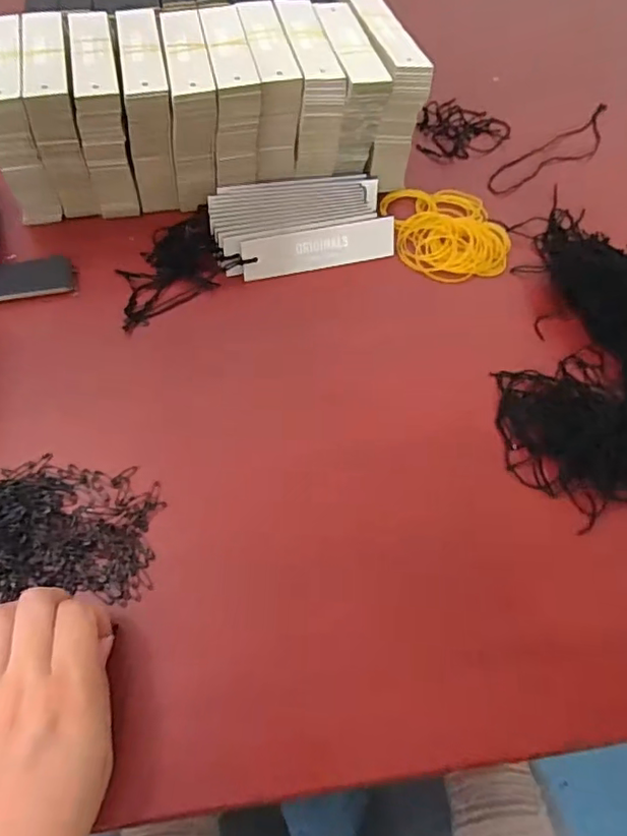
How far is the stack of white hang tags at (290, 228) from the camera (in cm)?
48.1
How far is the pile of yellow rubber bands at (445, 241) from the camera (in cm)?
49.1
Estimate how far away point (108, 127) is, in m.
0.477
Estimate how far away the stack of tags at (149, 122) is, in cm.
49.5
